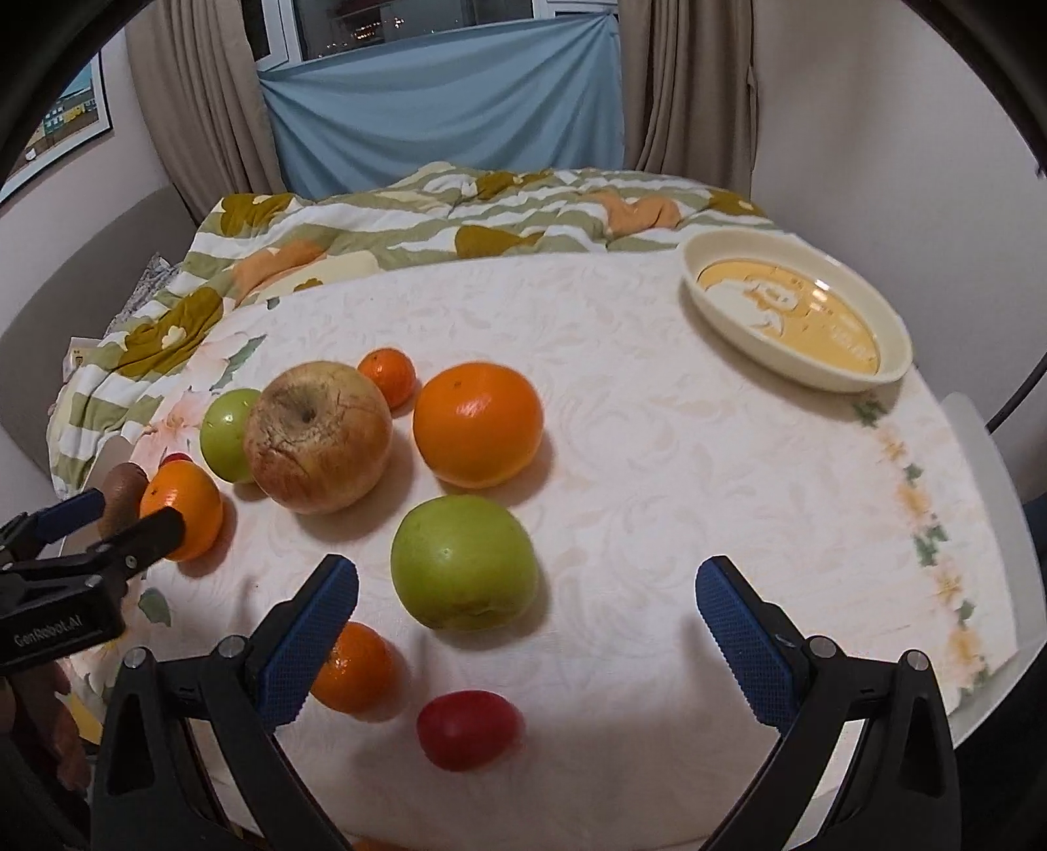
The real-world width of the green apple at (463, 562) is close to 0.05 meters.
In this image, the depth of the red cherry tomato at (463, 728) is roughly 0.11 meters.
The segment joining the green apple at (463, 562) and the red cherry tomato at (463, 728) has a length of 0.06 meters.
